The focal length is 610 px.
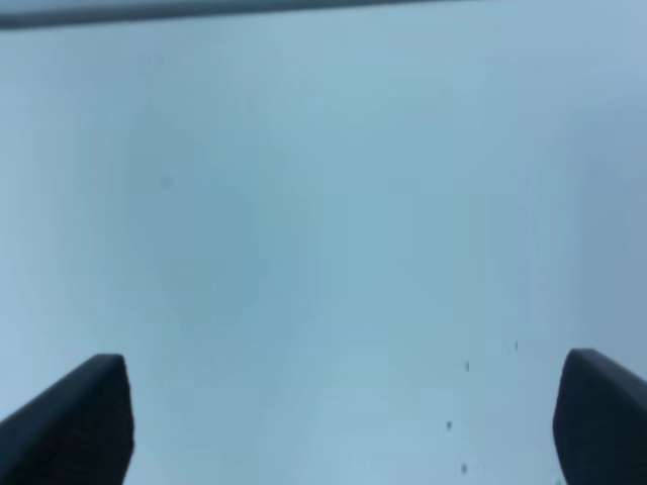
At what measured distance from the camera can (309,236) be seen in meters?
0.366

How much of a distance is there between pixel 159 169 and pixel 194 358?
0.118m

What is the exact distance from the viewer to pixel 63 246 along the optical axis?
15.15 inches

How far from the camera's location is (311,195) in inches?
14.50

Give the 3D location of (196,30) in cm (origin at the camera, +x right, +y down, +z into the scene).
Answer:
(-8.2, -13.4, 38.3)

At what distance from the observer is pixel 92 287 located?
38.1 centimetres

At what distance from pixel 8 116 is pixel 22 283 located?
0.107 metres

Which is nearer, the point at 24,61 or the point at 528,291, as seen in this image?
the point at 528,291

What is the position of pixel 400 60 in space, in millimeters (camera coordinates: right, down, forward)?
(43, -111, 366)

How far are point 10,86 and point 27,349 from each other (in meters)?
0.167

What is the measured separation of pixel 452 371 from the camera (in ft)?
1.162

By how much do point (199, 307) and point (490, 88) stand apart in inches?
8.51

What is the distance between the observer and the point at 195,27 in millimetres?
383

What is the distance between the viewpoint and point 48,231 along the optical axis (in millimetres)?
387

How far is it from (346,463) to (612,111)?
0.828ft

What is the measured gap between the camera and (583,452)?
10.6cm

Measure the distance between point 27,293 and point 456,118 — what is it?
0.283 metres

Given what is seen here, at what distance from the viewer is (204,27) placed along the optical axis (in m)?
0.382

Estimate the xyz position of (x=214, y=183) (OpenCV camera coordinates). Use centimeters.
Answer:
(-7.0, -3.9, 37.6)
